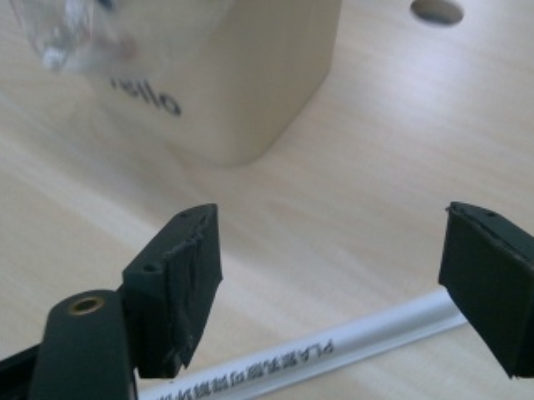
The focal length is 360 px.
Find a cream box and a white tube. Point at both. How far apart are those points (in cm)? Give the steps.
Cream box: pixel (231, 75), depth ≈ 17.7 cm
White tube: pixel (312, 354), depth ≈ 17.8 cm
Offset in the image plane ≈ 14.2 cm
Depth offset = 17.8 - 17.7 = 0.1 cm
Total distance = √(offset in the image plane² + depth offset²) = √(14.2² + 0.1²) = 14.2 cm
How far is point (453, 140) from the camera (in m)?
0.256
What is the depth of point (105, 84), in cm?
23.0
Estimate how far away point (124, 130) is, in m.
0.254
